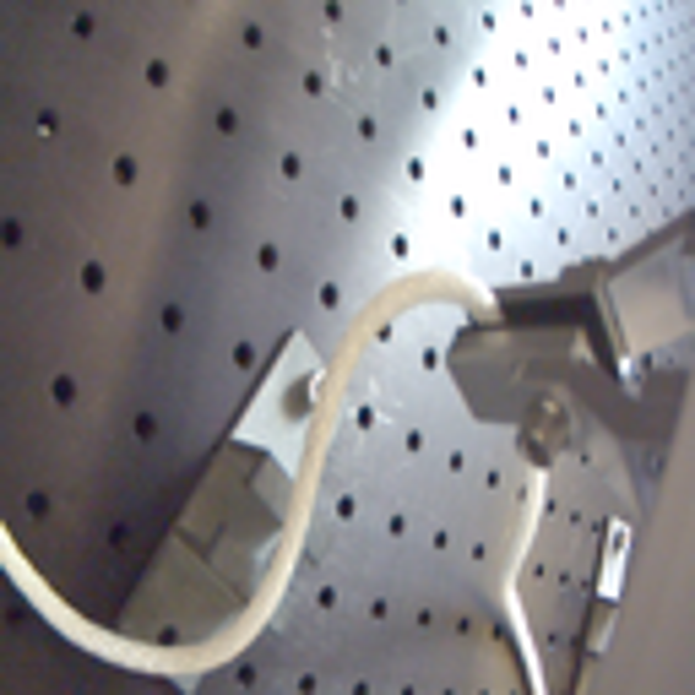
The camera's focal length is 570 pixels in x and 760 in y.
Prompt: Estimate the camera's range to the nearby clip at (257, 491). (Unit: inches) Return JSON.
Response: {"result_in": 5.6}

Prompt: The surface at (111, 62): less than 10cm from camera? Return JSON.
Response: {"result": false}

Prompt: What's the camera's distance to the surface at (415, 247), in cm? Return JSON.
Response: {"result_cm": 21.2}

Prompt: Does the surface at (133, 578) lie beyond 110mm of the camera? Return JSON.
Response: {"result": true}

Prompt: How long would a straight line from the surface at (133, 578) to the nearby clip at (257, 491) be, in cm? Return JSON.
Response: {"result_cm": 4.5}

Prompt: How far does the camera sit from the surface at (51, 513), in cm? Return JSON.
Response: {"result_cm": 13.6}

